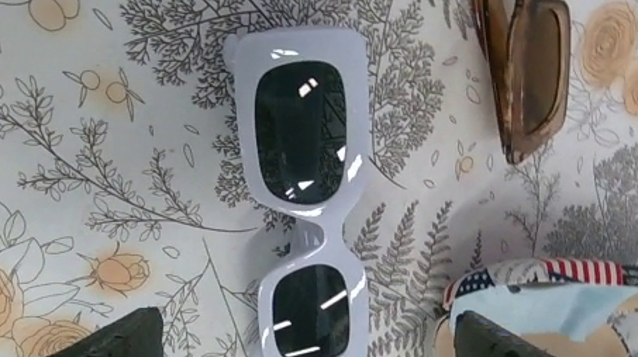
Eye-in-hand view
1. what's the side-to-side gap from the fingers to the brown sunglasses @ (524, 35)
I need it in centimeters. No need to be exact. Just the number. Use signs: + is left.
-8
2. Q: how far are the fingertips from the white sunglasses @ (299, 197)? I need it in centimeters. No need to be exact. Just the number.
6
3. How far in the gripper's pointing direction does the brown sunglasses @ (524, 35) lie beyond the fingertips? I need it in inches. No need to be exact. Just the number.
5
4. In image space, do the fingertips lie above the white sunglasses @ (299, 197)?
no
